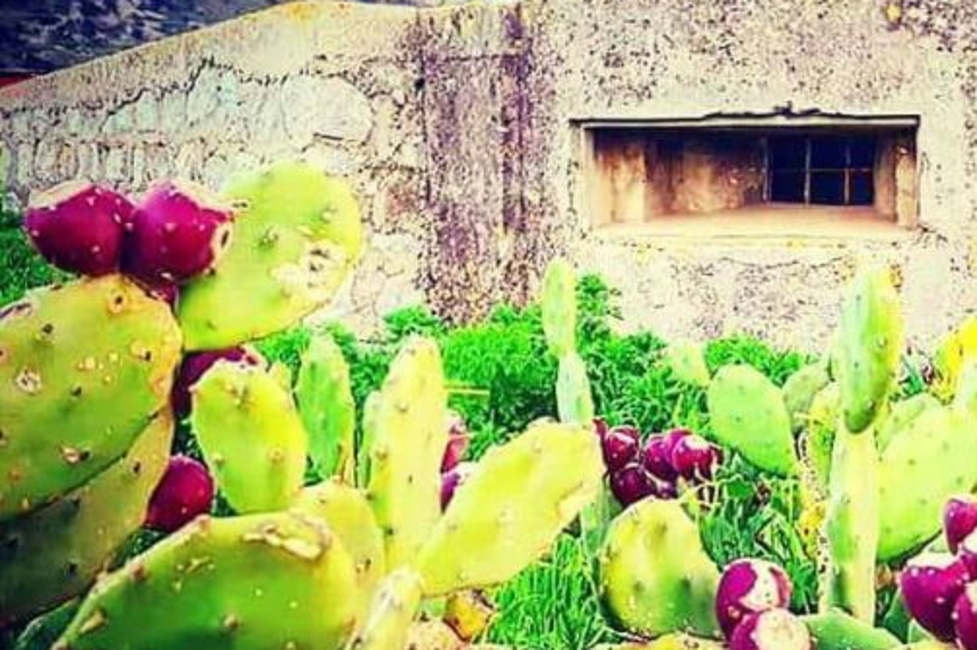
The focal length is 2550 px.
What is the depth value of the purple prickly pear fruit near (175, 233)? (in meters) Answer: 1.53 metres
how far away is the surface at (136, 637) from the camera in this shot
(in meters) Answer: 1.43 metres
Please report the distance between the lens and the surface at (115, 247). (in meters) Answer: 1.52 metres
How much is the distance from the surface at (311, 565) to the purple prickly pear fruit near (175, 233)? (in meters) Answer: 0.24 metres
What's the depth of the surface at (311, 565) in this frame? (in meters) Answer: 1.41 metres
